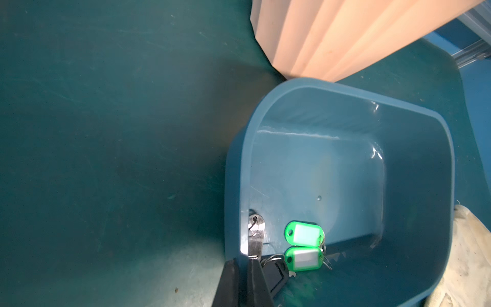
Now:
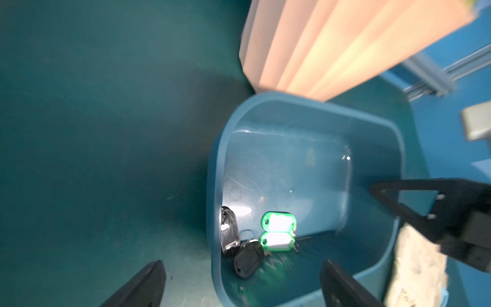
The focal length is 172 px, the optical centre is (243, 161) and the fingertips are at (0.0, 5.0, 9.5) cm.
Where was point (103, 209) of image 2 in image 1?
[93, 212]
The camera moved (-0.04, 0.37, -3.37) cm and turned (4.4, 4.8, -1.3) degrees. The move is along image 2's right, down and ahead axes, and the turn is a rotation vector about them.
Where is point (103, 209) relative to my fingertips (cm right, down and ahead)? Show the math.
Same point in image 1: (93, 212)
Lens distortion: small
With the camera's turn undone = (93, 212) rotated by (-4.4, -4.8, 1.3) degrees = (59, 228)
Shift in x = 59 - 103 = -44 px
Pixels from centre = 59 - 243 = -184 px
Depth = (focal length * move right - pixels from centre * move ahead) / shift = (172 * (-0.04) - (-184) * (-3.37)) / (-44) = (-6.88 - 620.08) / (-44) = -626.96 / (-44) = 14.2 cm
Right of the camera ≈ -11.6 cm
Down from the camera ≈ 3.7 cm
Offset = (right, down, depth) - fingertips = (-11.6, 3.7, 14.2) - (0.0, 5.0, 9.5) = (-11.6, -1.3, 4.7) cm
If I closed now, would that point be between the fingertips? no
